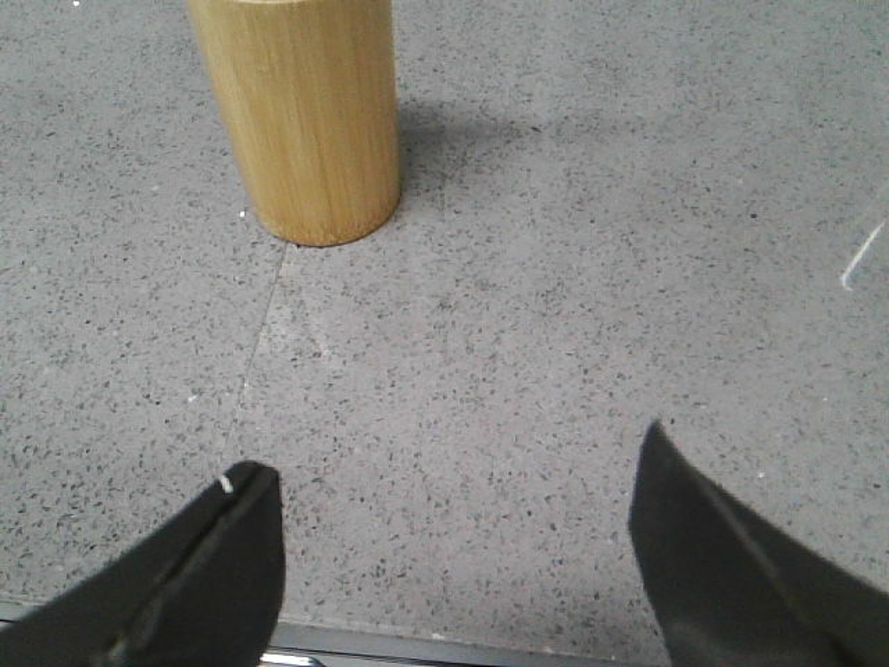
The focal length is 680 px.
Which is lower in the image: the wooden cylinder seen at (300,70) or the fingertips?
the fingertips

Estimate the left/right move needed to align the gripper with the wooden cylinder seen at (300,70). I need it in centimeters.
left 5.7 cm

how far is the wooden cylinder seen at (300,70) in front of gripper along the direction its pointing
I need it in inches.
roughly 7.1 in

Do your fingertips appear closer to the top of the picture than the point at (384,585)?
yes

